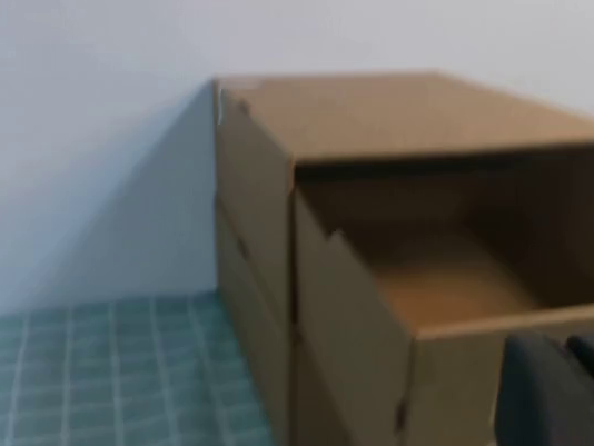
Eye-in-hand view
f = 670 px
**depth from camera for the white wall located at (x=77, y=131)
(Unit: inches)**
It's roughly 24.0 in from the lens.

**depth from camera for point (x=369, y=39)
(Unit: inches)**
It's roughly 25.3 in from the lens.

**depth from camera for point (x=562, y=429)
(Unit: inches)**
It's roughly 3.3 in from the lens.

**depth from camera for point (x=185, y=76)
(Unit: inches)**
It's roughly 24.1 in from the lens.

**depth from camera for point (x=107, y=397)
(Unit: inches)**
It's roughly 21.1 in from the lens.

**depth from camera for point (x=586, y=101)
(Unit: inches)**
It's roughly 28.3 in from the lens.

